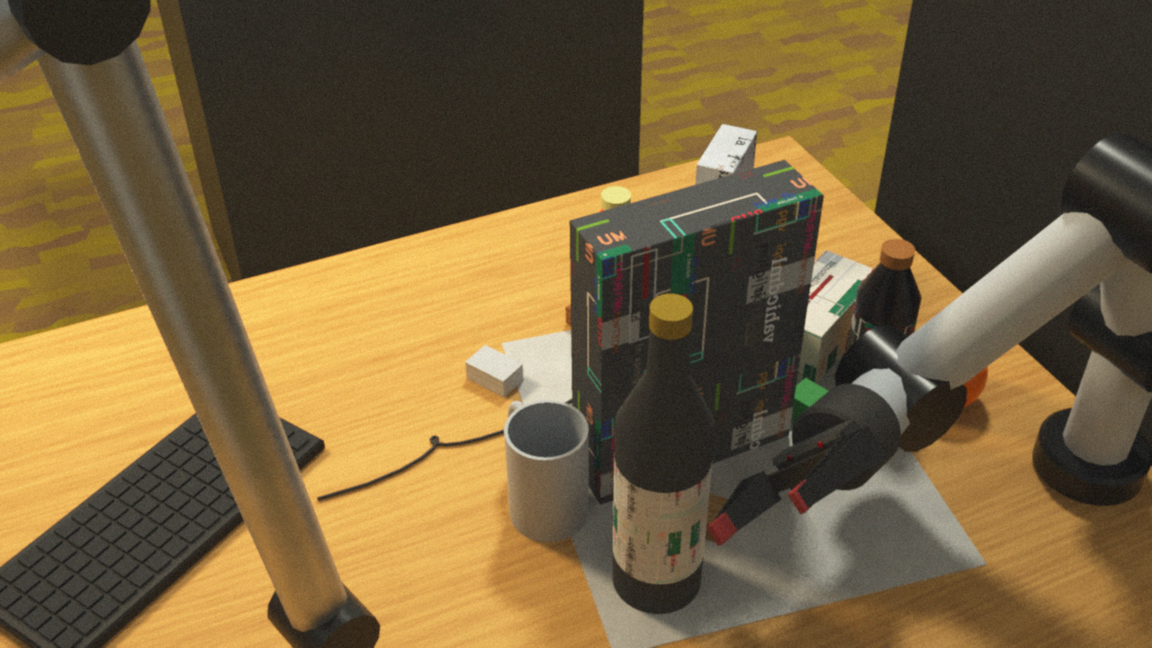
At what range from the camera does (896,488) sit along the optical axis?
1.145 metres

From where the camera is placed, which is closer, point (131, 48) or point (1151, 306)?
point (131, 48)

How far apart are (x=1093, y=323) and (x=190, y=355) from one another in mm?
741

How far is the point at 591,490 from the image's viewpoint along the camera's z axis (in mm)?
1144

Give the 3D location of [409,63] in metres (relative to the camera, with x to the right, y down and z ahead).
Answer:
(-0.317, -0.495, 2.372)

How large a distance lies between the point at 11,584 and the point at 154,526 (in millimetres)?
122

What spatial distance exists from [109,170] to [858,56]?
10.562ft

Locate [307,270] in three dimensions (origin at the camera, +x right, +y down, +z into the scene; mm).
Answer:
(-301, -60, 1401)

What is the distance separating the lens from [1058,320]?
148.5cm

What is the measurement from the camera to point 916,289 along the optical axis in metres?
1.151

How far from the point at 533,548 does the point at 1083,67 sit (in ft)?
2.579

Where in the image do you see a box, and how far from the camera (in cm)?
[730,286], 103.2 cm

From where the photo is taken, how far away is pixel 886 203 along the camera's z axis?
1.751m

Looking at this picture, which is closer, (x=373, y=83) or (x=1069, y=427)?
(x=1069, y=427)

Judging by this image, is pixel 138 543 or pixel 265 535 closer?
pixel 265 535

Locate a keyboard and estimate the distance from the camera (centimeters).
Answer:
(126,543), 108.3 centimeters

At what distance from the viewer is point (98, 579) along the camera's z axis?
3.468 ft

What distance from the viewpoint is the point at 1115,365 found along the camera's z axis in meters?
1.049

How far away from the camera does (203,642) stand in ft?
3.362
